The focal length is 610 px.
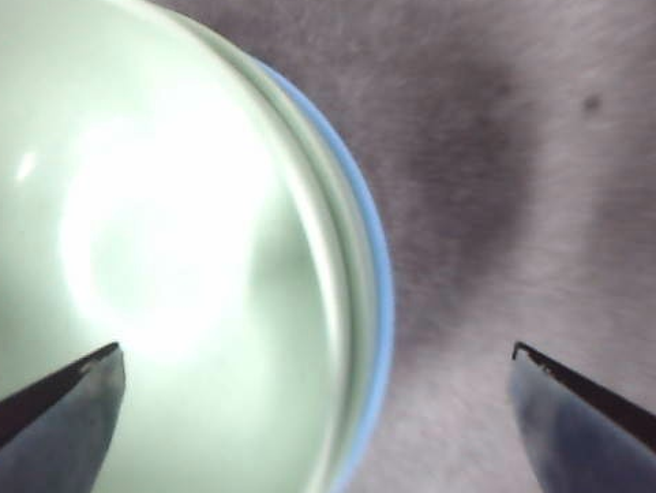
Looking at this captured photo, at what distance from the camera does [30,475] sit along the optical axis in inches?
3.72

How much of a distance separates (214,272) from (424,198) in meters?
0.068

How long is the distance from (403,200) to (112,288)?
98 millimetres

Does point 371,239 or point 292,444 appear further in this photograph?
point 371,239

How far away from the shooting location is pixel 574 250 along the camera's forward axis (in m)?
0.173

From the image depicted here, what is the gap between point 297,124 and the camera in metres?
0.126

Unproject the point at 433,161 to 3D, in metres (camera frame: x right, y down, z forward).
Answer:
(0.032, -0.026, 0.186)

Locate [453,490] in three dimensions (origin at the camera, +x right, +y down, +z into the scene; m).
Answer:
(0.037, 0.072, 0.184)

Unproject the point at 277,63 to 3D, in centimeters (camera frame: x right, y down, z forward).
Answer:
(-1.7, -6.0, 20.2)

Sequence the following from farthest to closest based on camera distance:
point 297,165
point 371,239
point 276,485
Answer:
point 371,239 → point 276,485 → point 297,165

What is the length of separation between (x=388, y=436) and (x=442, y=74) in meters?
0.111

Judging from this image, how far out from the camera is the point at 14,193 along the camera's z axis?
18.3 centimetres

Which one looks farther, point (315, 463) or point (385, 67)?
point (385, 67)

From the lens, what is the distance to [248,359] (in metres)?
0.184

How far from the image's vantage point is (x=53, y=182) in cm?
18.9

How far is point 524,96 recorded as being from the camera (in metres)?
0.177

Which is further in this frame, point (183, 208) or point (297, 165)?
point (183, 208)

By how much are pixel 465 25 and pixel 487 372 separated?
102 millimetres

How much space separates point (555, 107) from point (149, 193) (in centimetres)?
12.4

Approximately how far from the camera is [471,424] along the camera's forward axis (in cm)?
18.3

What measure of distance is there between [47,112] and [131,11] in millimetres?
57

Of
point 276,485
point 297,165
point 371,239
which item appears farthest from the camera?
point 371,239

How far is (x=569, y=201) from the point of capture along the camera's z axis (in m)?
0.174
